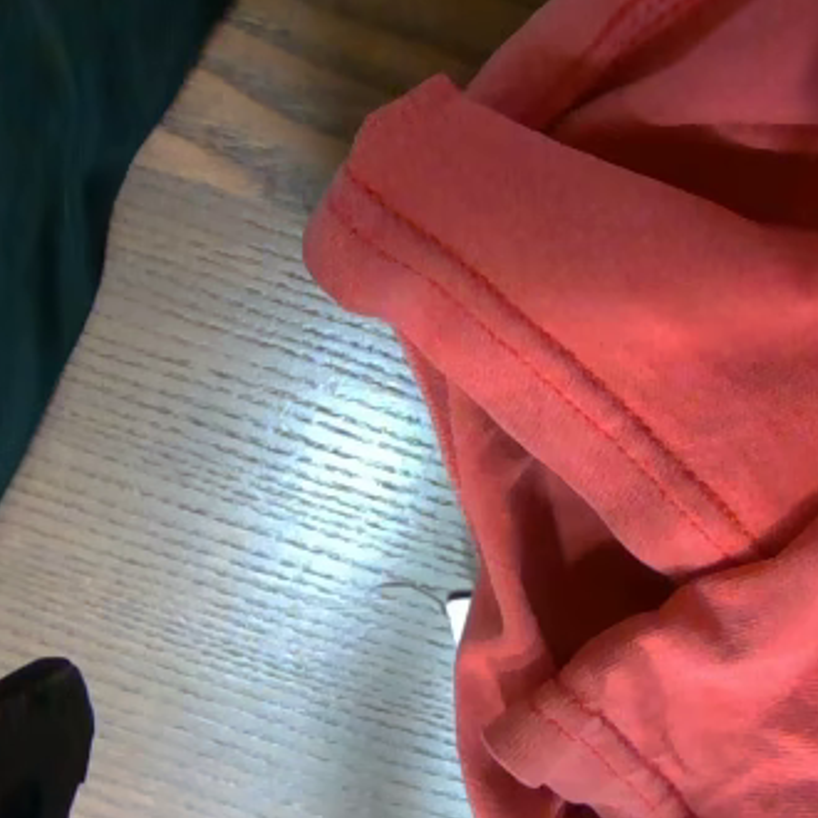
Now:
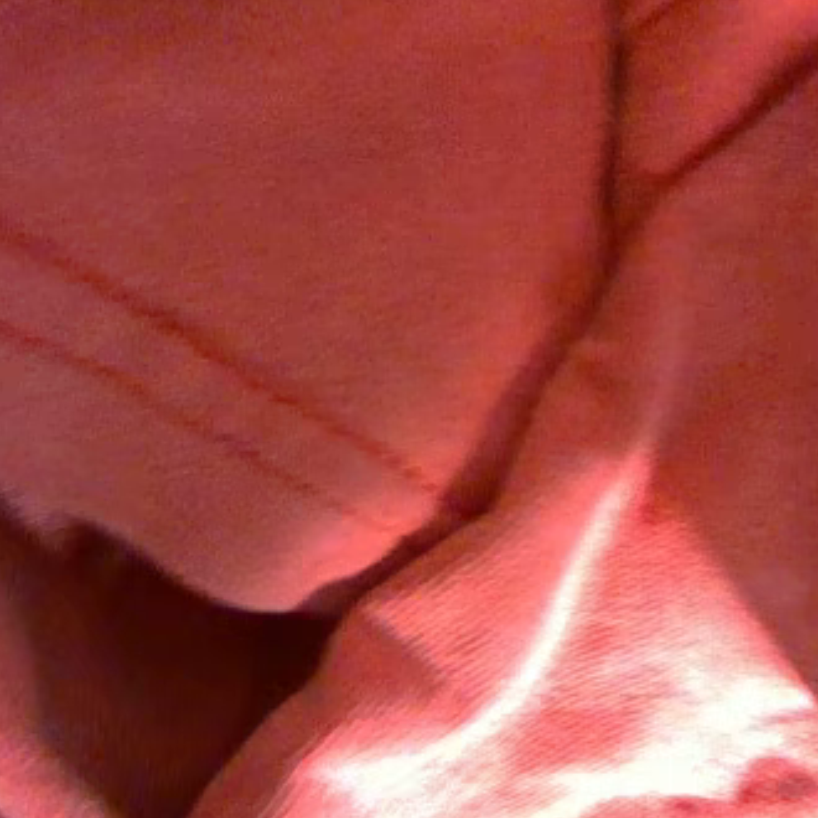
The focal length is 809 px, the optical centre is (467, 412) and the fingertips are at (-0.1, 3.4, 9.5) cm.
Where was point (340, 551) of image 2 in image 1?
[692, 550]
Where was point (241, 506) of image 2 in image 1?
[651, 513]
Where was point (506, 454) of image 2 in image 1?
[795, 529]
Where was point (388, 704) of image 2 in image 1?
[692, 630]
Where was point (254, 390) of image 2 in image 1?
[673, 462]
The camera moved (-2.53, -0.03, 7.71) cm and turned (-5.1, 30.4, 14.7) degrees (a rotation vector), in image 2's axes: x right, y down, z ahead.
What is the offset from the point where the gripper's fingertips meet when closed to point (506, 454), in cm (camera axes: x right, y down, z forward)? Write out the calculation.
Same point in image 1: (795, 529)
Lens distortion: small
With the camera's turn undone = (795, 529) rotated by (5.1, -30.4, -14.7) degrees = (360, 423)
Disparity in x = 360 - 506 = -146 px
Pixels from centre = 360 - 467 = -107 px
Depth = (focal length · move right - pixels from centre · move ahead) / disparity = (809 · (-2.53) - (-107) · 7.71) / (-146) = (-2046.77 - (-824.97)) / (-146) = -1221.8 / (-146) = 8.4 cm
Right of the camera = (x - centre x) · depth / focal length = (506 - 467) · 8.4 / 809 = 0.4 cm
Down from the camera = (y - centre y) · depth / focal length = (454 - 412) · 8.4 / 809 = 0.4 cm
From the fingertips = (right, down, depth) - fingertips = (0.4, 0.4, 8.4) - (-0.1, 3.4, 9.5) = (0.5, -3.0, -1.1) cm
Between the fingers? no
